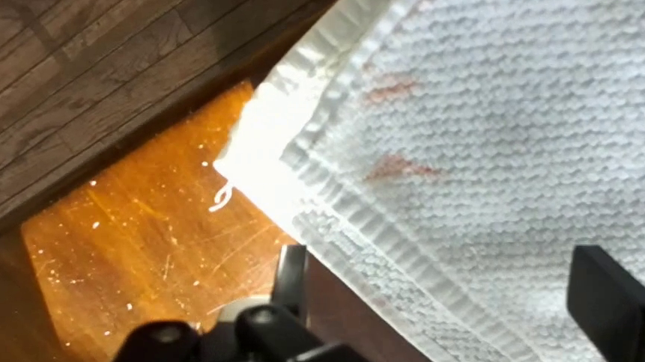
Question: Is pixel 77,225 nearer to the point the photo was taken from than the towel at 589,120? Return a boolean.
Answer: False

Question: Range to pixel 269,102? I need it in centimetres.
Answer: 19.8 centimetres.

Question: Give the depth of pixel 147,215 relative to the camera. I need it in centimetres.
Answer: 22.9 centimetres.

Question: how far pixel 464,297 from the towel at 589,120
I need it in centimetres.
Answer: 8.4 centimetres.

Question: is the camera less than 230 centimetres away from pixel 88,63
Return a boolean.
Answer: True

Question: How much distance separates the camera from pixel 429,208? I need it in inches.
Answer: 8.1 inches.

